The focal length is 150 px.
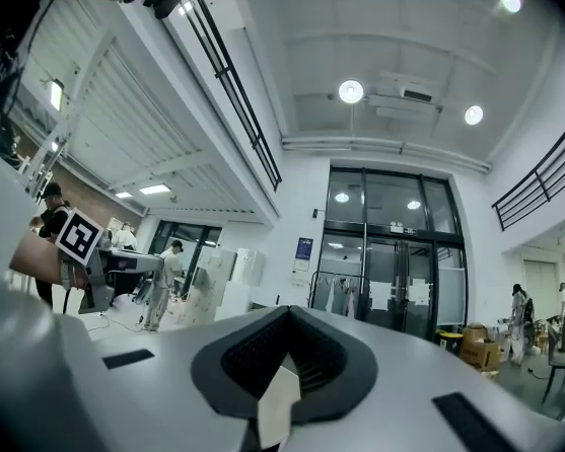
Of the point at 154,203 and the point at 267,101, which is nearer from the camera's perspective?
the point at 267,101

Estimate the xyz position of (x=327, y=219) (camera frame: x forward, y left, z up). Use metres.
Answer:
(3.175, -0.946, 0.145)

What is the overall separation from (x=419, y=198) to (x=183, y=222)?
6.388m

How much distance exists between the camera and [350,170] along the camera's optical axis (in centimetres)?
359.2

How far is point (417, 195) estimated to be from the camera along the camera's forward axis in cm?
289.9

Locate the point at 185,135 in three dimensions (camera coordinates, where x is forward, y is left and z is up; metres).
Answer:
(1.626, 1.233, 1.151)

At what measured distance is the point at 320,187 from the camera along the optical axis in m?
3.272

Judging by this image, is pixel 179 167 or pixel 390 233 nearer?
pixel 179 167

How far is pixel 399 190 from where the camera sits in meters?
3.082

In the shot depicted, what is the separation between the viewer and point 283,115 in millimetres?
3117

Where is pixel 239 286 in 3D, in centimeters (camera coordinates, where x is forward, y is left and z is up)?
(236.0, 70.2, -97.8)

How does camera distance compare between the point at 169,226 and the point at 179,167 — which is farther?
the point at 169,226

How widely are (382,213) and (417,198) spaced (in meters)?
1.081

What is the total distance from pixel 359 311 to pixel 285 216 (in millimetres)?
2302

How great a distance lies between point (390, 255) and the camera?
2.523 meters

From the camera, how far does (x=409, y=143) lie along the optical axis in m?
2.606

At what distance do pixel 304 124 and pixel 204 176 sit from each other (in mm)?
3117

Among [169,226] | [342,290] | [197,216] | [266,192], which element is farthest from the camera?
[169,226]

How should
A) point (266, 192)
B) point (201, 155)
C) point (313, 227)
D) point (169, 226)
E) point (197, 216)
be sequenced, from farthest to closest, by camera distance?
point (169, 226), point (197, 216), point (313, 227), point (266, 192), point (201, 155)

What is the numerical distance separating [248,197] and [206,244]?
239.6 cm

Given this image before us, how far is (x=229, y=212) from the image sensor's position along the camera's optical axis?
351.5 centimetres

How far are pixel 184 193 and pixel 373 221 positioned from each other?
413.7cm

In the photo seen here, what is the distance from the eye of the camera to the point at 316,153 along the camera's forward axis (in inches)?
145.72
